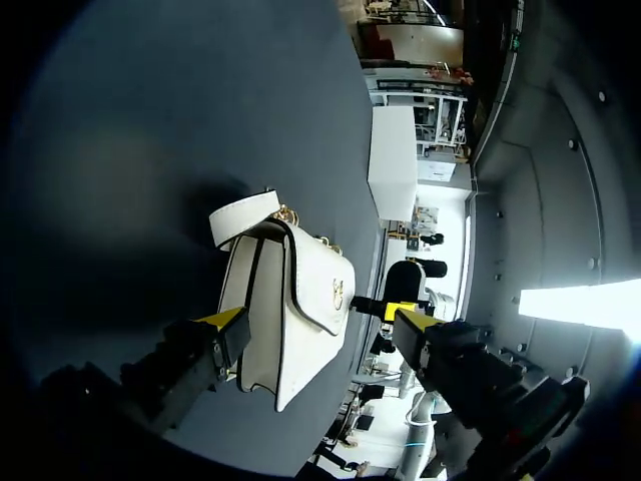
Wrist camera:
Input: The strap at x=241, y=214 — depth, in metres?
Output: 0.12 metres
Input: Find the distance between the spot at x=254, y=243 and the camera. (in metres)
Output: 0.15 metres
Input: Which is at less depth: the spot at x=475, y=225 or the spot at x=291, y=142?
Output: the spot at x=291, y=142
